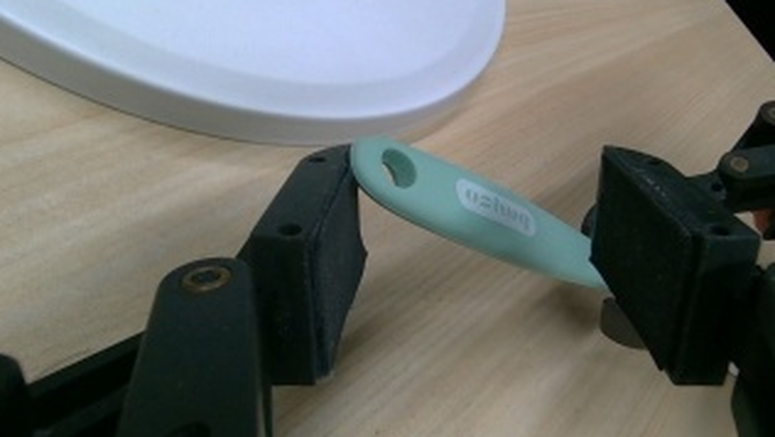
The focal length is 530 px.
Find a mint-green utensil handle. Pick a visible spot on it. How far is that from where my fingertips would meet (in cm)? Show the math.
Where the fingertips would meet: pixel (491, 198), depth ≈ 11.2 cm
Mint-green utensil handle: pixel (489, 217), depth ≈ 10.1 cm
Forward = object depth − fingertip depth = 10.1 − 11.2 = -1.1 cm
Right of the fingertips ≈ -0.1 cm
Down from the fingertips ≈ 0.3 cm
Distance = √(forward² + right² + down²) = √((-1.1)² + (-0.1)² + 0.3²) = 1.1 cm
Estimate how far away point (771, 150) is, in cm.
15.1
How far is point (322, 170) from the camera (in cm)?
9.3
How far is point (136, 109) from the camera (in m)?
0.120
